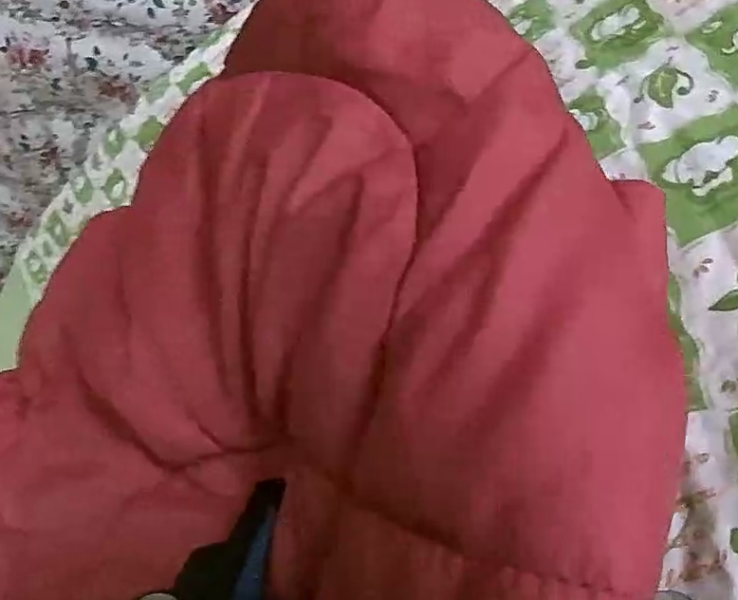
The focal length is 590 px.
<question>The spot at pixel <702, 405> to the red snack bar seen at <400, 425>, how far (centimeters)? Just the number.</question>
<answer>Not in frame</answer>
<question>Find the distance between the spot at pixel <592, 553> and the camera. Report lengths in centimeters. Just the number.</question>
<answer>6.4</answer>
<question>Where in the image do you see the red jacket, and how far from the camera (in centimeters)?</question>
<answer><397, 300>, 9.5 centimeters</answer>
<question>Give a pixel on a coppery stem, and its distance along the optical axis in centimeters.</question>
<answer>No coppery stem in view</answer>
